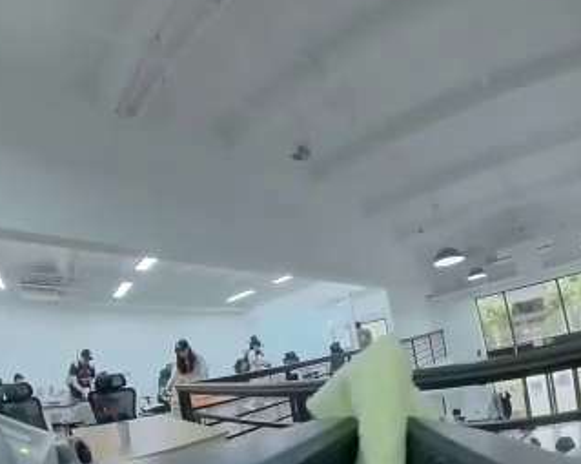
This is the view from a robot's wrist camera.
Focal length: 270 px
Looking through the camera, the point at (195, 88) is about 2.688 meters away.
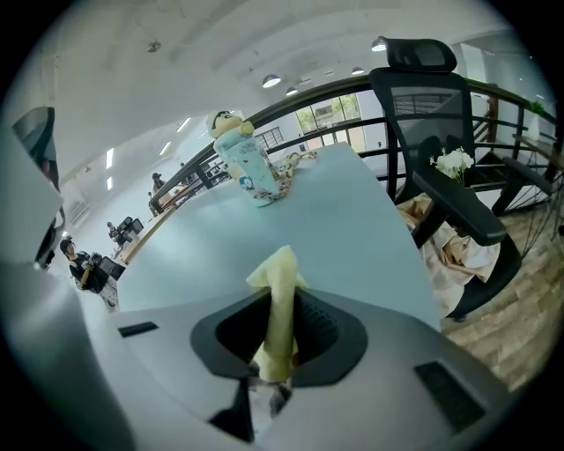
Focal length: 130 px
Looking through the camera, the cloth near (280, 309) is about 0.086 meters away.
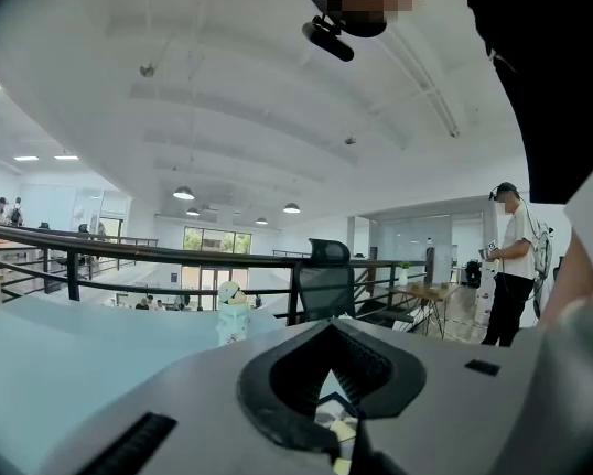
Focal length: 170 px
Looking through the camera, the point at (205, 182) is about 5.197 meters away.
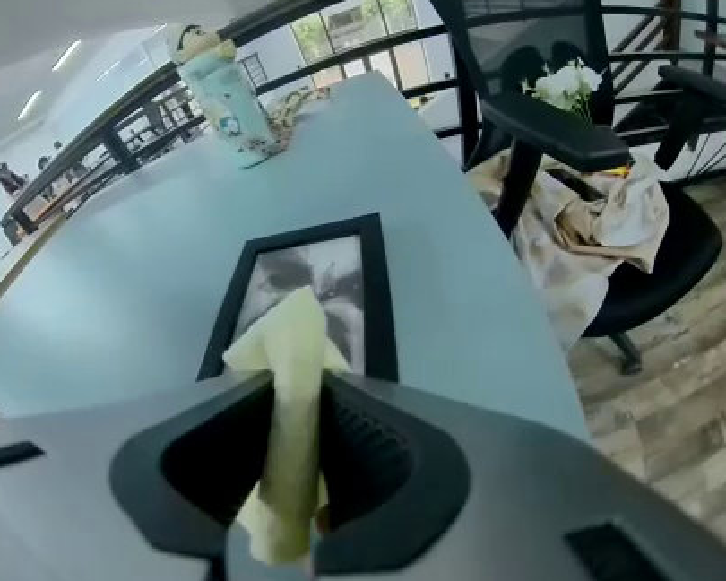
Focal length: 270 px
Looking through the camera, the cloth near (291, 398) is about 0.096 meters away.
